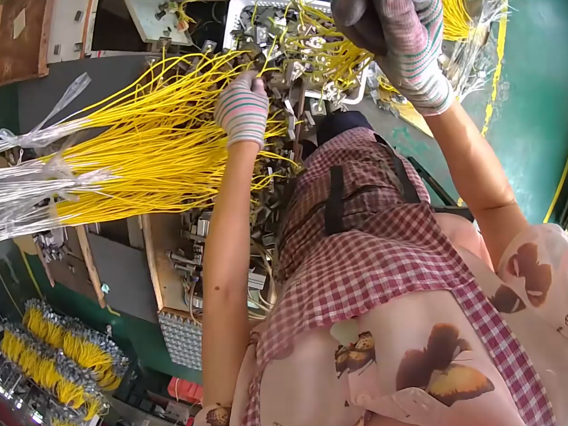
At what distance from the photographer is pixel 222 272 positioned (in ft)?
1.180

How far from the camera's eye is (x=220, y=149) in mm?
448

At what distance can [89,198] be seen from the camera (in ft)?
1.136

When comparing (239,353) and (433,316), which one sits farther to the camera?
(239,353)

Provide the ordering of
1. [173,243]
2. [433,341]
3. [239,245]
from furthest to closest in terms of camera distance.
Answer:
[173,243]
[239,245]
[433,341]

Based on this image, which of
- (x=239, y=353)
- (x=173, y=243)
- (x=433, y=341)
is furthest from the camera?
(x=173, y=243)

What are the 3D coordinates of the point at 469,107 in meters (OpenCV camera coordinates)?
(0.935, -0.518, 1.111)

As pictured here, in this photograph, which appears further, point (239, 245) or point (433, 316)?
point (239, 245)

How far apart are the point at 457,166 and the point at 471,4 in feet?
4.950

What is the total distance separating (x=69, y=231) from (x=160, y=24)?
0.879 meters

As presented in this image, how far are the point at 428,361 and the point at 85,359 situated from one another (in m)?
3.433

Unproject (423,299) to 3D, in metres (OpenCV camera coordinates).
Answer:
(0.110, 0.069, 0.195)

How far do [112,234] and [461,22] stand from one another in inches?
64.53

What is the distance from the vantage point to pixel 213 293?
1.138ft

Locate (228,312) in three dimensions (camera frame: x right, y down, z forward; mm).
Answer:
(-70, 126, 334)

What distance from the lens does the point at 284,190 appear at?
2.174ft

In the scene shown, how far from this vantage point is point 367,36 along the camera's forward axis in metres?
0.159

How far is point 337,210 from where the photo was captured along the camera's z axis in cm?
43.6

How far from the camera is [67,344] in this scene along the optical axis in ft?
7.470

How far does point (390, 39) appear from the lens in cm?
14.3

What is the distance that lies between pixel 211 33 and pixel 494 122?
157.2cm

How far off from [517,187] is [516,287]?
1.713m

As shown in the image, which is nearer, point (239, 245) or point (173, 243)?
point (239, 245)
